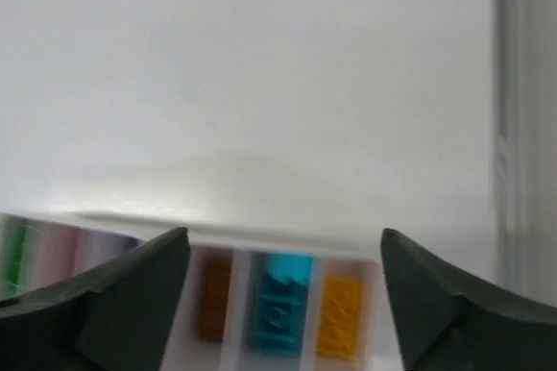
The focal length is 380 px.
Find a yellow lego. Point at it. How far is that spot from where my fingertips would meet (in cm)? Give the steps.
Where the fingertips would meet: at (283, 237), depth: about 14.9 cm
Yellow lego: at (340, 310), depth: about 33.5 cm
Ahead = object depth - fingertip depth = 33.5 - 14.9 = 18.6 cm
Right of the fingertips: about 4.3 cm
Down from the fingertips: about 9.0 cm
Distance = sqrt(ahead^2 + right^2 + down^2) = sqrt(18.6^2 + 4.3^2 + 9.0^2) = 21.1 cm
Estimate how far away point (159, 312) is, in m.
0.120
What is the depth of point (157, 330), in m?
0.119
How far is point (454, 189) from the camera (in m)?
0.361
